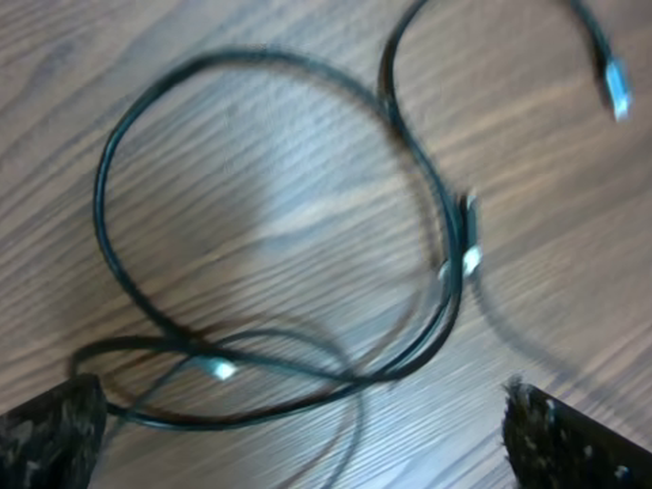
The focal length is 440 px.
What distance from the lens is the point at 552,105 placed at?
251 millimetres

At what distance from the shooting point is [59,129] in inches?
8.12

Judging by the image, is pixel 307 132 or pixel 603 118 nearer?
pixel 307 132

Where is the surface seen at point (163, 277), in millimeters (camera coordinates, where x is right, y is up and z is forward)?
(-83, -17, 224)

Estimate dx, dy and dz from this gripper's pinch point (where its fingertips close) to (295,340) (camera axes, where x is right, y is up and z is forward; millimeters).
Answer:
(-13, -18, 146)

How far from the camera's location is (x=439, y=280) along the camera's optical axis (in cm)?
25.2

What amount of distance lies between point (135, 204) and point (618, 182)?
0.895 ft

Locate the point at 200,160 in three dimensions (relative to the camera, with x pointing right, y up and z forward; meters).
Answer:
(-0.063, 0.042, 0.220)

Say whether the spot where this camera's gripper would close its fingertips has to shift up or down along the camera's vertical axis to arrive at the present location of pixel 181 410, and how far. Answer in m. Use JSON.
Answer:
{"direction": "down", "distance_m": 0.056}

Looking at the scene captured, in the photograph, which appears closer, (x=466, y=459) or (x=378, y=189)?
(x=378, y=189)

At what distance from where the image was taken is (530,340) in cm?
26.7

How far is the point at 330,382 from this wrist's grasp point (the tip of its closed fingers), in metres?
0.159

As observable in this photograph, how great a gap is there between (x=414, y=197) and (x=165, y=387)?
16.9 cm

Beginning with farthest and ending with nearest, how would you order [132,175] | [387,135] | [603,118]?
1. [603,118]
2. [387,135]
3. [132,175]

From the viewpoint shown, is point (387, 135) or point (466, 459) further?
point (466, 459)

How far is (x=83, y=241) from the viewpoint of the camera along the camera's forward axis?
0.214 m

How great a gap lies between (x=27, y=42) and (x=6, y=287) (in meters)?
0.117

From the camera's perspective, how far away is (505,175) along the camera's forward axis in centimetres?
25.1

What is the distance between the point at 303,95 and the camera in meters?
0.225

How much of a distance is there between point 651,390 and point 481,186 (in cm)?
18.0

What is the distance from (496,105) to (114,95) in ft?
0.652

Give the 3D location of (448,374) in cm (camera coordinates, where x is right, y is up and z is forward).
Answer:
(7.2, -7.6, 26.1)

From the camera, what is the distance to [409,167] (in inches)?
9.46

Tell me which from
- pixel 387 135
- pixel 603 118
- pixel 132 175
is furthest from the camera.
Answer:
pixel 603 118

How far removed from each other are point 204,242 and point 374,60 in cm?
12.9

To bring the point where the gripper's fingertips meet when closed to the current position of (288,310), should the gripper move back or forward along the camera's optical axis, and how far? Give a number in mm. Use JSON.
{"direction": "forward", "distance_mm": 143}

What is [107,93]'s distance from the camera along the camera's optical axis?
20.8cm
